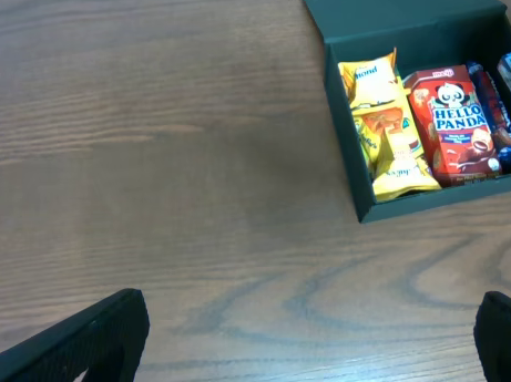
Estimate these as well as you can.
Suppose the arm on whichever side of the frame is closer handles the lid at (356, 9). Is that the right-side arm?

yes

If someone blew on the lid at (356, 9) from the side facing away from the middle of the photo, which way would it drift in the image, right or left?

left

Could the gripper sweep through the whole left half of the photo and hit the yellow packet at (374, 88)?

no

